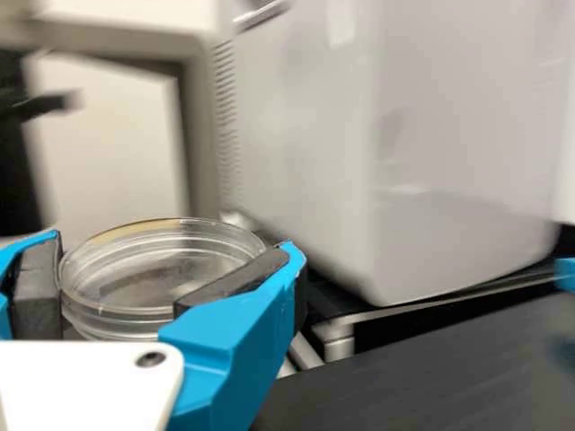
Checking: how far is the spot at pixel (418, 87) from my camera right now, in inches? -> Depth: 11.8 inches.
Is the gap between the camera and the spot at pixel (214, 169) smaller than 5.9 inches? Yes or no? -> no
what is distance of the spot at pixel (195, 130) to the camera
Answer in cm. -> Close to 34.2 centimetres.
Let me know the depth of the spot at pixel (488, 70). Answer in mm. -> Its depth is about 326 millimetres.
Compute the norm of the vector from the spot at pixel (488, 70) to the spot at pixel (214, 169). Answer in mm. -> About 237 millimetres apart.
